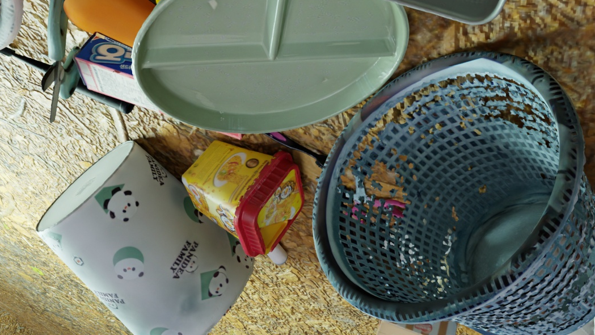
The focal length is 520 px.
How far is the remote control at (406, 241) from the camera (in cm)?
67.8
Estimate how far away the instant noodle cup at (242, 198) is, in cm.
66.4
